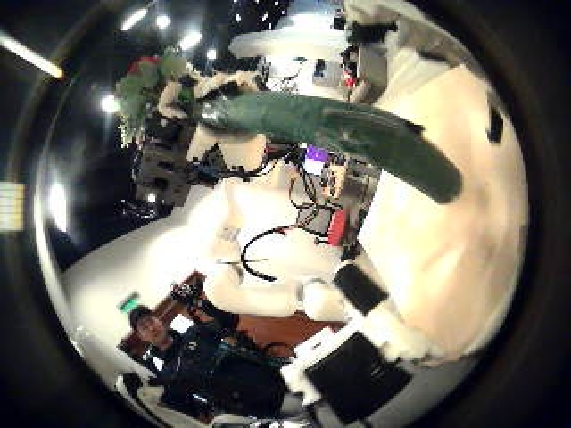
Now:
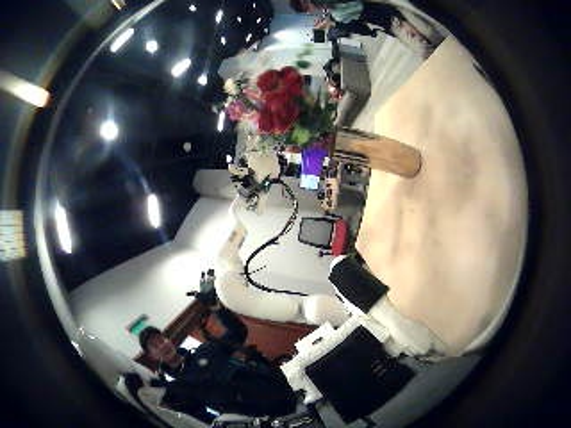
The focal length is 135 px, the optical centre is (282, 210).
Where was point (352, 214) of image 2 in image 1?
[352, 205]
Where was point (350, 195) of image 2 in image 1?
[353, 185]
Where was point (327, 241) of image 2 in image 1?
[325, 229]
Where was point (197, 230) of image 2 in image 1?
[193, 208]
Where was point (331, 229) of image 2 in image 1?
[329, 217]
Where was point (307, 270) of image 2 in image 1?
[302, 256]
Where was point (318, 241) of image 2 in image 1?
[316, 229]
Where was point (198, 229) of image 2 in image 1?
[195, 206]
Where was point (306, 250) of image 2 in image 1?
[303, 236]
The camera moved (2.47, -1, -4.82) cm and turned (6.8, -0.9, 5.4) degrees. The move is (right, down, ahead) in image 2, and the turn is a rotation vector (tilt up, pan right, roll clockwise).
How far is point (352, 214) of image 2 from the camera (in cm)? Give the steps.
Same point in image 1: (352, 205)
Lens distortion: small
Without the rotation = (352, 205) rotated by (-6.8, 0.9, -5.4) degrees = (355, 214)
Parallax in x = 355 - 352 = 3 px, too small to triangulate
Depth by eye ≈ 230.0 cm
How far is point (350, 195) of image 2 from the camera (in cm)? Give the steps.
Same point in image 1: (353, 185)
Lens distortion: too large to triangulate
Depth by eye ≈ 222.9 cm
